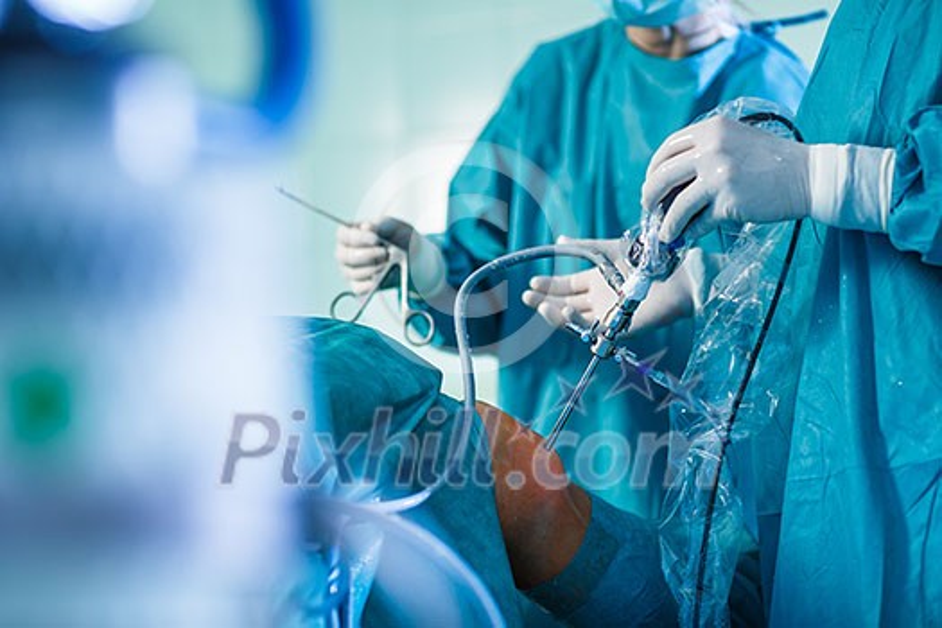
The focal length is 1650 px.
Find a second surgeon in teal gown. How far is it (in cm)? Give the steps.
Location: (589, 196)
Opposite edges: (575, 476), (621, 27)
Span in the image = sqrt((621 - 575)**2 + (476 - 27)**2) = 451 px
Real span ~ 59.5 cm
Distance from the camera = focal length * real span / span in the image = 1650 * 59.5 / 451 = 217.7 cm
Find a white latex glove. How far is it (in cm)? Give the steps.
Location: (765, 180)
Opposite edges: (648, 176), (890, 185)
Span in the image = sqrt((890 - 648)**2 + (185 - 176)**2) = 242 px
Real span ~ 22.5 cm
Distance from the camera = focal length * real span / span in the image = 1650 * 22.5 / 242 = 153.4 cm
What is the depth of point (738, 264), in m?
1.66
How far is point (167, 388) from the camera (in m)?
1.31
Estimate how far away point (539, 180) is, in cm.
221.3
